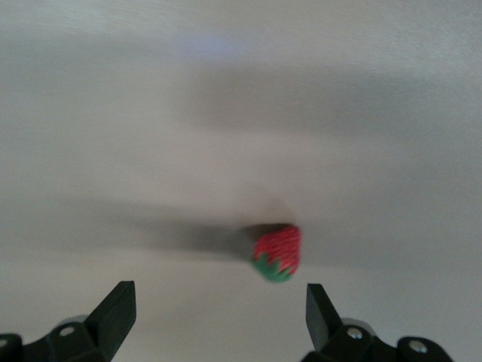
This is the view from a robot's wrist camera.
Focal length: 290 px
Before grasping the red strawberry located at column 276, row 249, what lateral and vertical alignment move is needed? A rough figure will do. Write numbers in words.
Three centimetres right / one centimetre up
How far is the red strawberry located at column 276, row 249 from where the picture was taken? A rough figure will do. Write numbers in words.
Nineteen centimetres
